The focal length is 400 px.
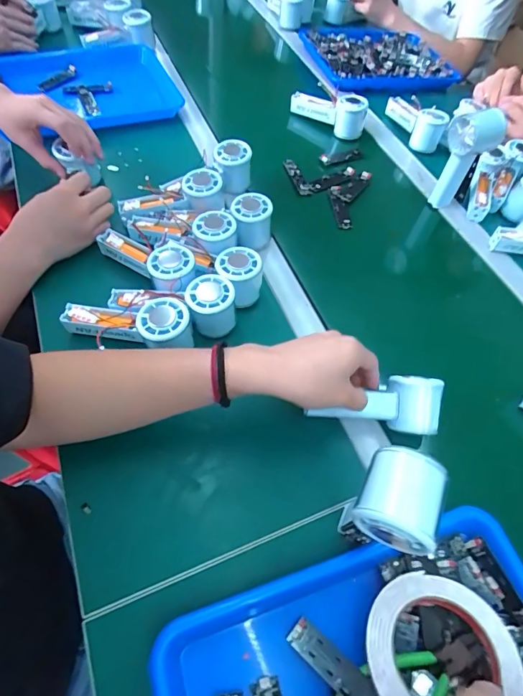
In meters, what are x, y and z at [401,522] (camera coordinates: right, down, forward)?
(0.092, 0.116, 0.264)

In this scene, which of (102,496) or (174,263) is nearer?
(102,496)

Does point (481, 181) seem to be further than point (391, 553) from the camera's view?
Yes

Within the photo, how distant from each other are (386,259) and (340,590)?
65.9 cm

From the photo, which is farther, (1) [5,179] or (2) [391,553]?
(1) [5,179]

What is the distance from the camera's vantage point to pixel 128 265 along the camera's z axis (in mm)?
530

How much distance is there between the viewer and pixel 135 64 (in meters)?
0.834

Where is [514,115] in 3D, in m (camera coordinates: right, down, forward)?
(0.465, -0.428, 0.738)

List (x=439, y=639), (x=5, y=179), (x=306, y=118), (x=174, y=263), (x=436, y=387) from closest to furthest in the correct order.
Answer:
(x=439, y=639) → (x=436, y=387) → (x=174, y=263) → (x=306, y=118) → (x=5, y=179)

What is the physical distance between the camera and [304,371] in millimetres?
356

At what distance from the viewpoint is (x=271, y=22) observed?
109.1cm

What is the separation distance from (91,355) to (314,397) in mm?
206

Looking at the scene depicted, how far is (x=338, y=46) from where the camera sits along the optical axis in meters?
0.932

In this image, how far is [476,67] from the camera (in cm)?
127.9

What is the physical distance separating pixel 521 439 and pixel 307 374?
15.08 inches

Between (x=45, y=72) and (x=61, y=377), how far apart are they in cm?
80.6

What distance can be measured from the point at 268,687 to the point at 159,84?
3.128 ft

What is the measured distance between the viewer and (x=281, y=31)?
1018mm

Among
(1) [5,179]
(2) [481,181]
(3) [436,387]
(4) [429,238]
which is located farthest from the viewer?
(1) [5,179]

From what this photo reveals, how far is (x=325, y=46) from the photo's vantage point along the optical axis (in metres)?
0.916

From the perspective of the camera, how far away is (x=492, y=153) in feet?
2.211

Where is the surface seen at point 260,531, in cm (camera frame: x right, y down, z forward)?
(-0.1, 18.3, 40.0)

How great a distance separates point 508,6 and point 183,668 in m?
1.531
